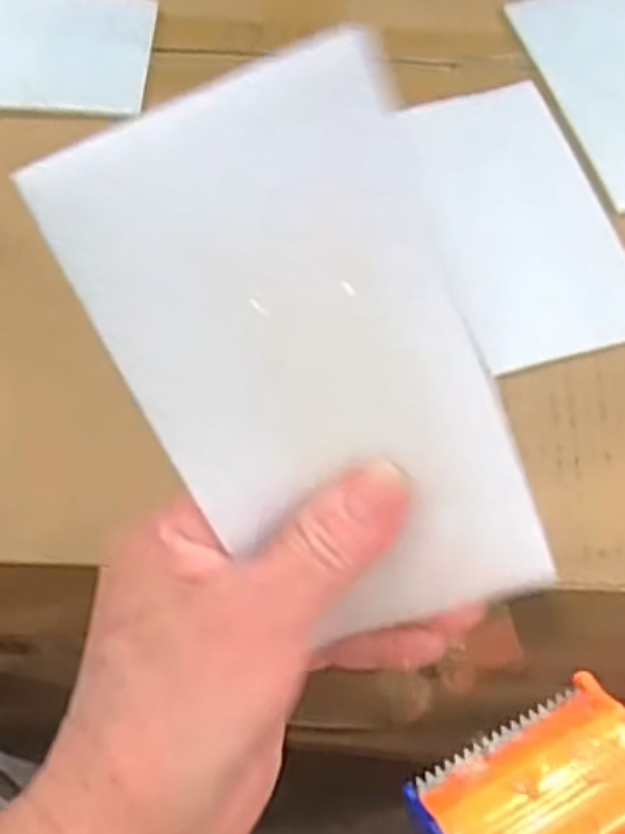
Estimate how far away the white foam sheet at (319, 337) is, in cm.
21.8
